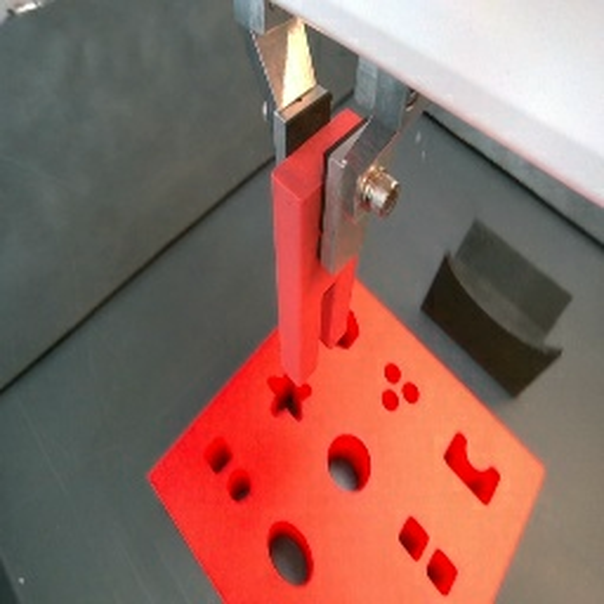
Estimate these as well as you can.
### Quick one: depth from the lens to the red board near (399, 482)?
It's 29.1 cm away.

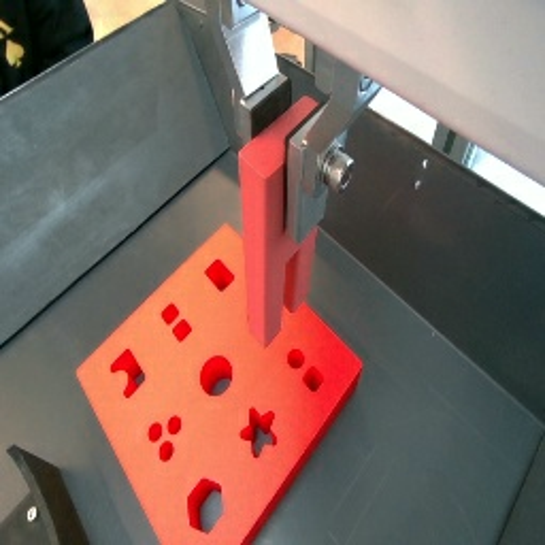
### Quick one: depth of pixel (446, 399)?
It's 37.8 cm away.

